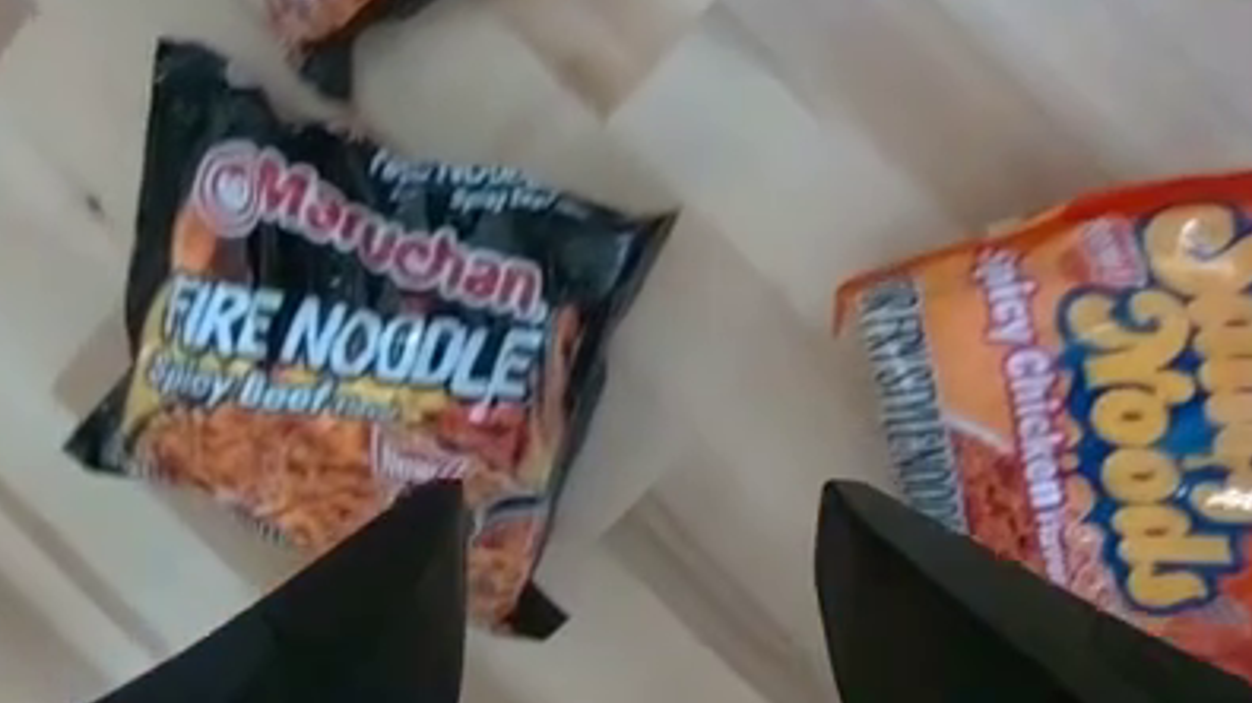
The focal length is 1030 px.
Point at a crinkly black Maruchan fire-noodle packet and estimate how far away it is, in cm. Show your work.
Position in the image: (381, 296)
Edges: (134, 259), (587, 423)
Apparent size = √((587 − 134)² + (423 − 259)²) = 482 px
Actual size ≈ 13.1 cm
Depth = focal length × actual size ÷ apparent size = 1030 × 13.1 ÷ 482 = 28.0 cm
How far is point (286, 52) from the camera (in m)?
0.272
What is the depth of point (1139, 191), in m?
0.229
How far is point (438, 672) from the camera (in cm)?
9.0
